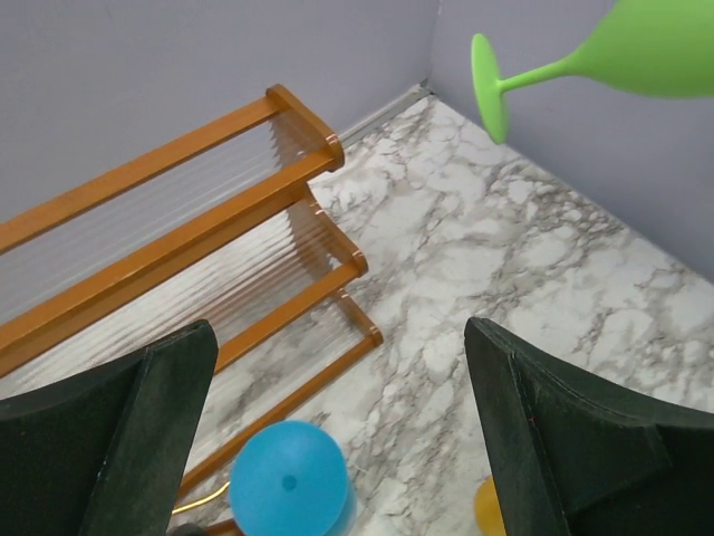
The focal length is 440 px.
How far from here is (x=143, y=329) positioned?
0.599m

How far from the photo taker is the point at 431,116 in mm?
830

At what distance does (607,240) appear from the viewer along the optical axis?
698 millimetres

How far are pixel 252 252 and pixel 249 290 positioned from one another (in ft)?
0.212

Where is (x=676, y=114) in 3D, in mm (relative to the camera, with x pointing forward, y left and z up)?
(599, -437, 220)

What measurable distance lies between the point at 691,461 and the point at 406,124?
0.826m

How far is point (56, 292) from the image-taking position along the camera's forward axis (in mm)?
326

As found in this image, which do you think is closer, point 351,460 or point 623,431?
point 623,431

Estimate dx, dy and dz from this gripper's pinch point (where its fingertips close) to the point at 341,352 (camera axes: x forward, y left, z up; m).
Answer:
(0.441, 0.019, -0.087)

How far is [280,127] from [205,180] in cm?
8.4

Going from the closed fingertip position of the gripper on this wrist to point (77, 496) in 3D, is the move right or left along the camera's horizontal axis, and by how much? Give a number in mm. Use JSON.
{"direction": "left", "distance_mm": 42}

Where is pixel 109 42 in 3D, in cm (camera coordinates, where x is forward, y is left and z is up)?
(44.3, 25.8, 23.6)

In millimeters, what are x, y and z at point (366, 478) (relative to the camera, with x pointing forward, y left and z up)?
(517, -6, -242)

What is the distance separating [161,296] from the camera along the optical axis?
2.051ft

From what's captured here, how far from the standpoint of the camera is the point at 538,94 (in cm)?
73.7

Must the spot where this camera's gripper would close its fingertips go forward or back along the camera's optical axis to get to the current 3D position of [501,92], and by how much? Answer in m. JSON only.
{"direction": "forward", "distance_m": 0.142}

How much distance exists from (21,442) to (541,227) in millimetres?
736

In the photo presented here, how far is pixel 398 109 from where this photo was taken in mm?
841

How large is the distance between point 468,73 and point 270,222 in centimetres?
47.7

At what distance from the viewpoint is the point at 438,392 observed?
0.571 m

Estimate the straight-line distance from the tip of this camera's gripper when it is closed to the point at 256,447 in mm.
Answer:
178

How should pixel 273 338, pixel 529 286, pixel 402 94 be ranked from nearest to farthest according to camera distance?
1. pixel 273 338
2. pixel 529 286
3. pixel 402 94

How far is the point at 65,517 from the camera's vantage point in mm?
74

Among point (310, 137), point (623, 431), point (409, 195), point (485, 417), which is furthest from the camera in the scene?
point (409, 195)

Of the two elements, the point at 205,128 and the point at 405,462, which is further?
the point at 405,462

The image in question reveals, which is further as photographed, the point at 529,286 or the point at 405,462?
the point at 529,286

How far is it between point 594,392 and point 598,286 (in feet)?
2.143
